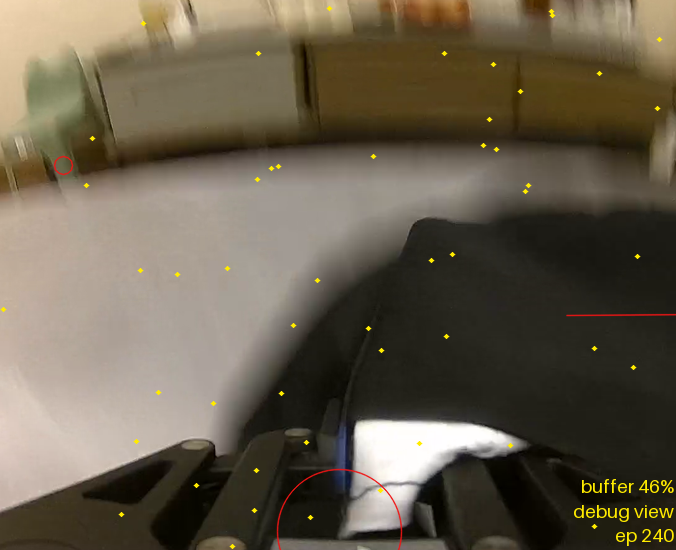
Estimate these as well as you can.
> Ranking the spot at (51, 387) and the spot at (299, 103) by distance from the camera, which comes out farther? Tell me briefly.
The farther one is the spot at (299, 103).
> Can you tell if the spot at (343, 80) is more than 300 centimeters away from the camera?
No
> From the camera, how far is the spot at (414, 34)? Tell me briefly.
Close to 113.9 centimeters.
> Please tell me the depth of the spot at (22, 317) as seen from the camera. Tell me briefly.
Its depth is about 29.7 centimeters.
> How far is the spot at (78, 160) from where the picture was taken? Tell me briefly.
Depth: 143.9 centimeters.
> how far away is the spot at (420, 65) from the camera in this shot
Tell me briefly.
The camera is 118.9 centimeters from the spot at (420, 65).
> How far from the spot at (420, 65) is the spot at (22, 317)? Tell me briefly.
I get 117.4 centimeters.
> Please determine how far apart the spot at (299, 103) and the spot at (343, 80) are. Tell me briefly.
About 15.2 centimeters.
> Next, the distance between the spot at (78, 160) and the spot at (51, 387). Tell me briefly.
About 148.2 centimeters, straight-line.
